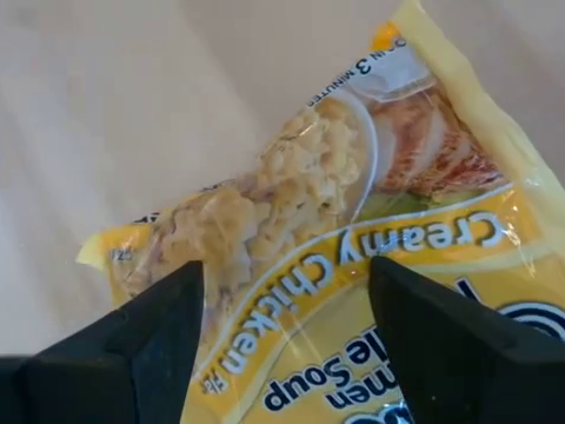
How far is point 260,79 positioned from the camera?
14.6 cm

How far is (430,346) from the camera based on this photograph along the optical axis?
7.9cm

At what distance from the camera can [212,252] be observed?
0.109 metres

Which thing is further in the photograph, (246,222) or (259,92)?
(259,92)

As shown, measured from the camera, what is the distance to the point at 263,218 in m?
0.105

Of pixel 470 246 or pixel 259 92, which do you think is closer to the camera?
pixel 470 246

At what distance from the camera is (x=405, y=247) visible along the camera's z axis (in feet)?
0.328

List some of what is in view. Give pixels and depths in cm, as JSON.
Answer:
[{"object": "yellow Creamy Chicken packet", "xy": [350, 236], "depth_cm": 10.2}]

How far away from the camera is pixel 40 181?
0.526ft

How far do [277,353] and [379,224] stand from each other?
45 millimetres

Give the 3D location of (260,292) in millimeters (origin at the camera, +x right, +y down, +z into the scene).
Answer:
(-6, 22, 104)

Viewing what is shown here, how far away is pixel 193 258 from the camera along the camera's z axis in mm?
111

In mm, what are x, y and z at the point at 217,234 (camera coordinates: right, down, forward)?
(-19, 7, 109)

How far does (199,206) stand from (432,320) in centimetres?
7.0

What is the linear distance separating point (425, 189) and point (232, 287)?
0.058 m

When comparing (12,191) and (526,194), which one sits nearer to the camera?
(526,194)

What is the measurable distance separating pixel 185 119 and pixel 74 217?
0.064m

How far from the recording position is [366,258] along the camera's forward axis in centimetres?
10.1
